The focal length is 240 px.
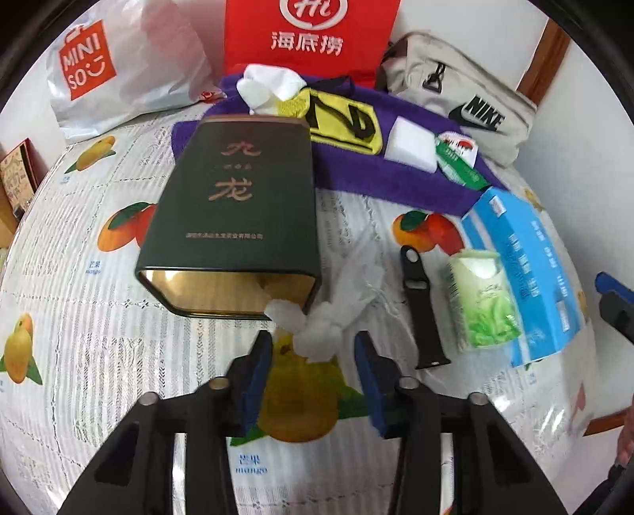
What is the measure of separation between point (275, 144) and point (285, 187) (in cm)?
3.7

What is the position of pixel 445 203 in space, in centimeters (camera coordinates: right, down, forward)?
(12.8, -6.9, 20.2)

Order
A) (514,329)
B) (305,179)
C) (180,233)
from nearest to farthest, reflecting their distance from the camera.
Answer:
(180,233) < (305,179) < (514,329)

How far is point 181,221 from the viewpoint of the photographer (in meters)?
0.088

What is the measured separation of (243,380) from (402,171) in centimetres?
18.7

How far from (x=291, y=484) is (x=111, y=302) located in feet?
0.517

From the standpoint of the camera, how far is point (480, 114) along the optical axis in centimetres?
27.1

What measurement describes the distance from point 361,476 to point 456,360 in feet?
0.333

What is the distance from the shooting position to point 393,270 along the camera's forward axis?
6.73 inches

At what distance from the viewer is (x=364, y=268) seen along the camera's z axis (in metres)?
0.164

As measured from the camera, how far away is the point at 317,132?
18.8cm

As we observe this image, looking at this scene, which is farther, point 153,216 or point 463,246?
point 463,246

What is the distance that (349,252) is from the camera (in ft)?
0.559

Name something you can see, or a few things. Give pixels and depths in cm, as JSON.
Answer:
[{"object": "dark green tea tin", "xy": [234, 206], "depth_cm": 9.4}, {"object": "black watch strap", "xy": [420, 305], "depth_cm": 15.9}]

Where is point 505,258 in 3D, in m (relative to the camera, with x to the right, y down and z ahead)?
(0.166, -0.014, 0.161)

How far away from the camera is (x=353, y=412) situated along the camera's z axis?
121 millimetres

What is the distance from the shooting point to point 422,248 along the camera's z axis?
0.615ft

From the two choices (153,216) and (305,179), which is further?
(305,179)
